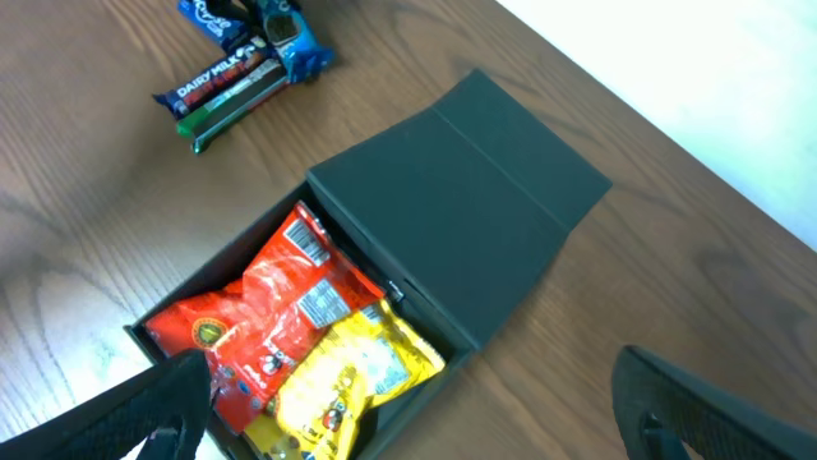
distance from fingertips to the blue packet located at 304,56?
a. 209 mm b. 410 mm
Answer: b.
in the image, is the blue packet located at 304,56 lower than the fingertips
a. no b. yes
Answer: a.
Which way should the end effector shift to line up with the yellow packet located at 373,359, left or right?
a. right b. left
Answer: b.
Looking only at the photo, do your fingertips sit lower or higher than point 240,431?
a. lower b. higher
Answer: b.
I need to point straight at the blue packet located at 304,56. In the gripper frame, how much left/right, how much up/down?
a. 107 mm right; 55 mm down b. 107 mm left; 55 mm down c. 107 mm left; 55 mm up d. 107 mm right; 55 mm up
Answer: c.
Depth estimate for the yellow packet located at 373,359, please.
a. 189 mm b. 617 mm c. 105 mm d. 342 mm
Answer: d.
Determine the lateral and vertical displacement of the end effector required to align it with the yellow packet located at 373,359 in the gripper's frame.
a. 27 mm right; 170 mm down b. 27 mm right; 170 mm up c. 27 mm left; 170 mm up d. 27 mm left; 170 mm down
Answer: d.
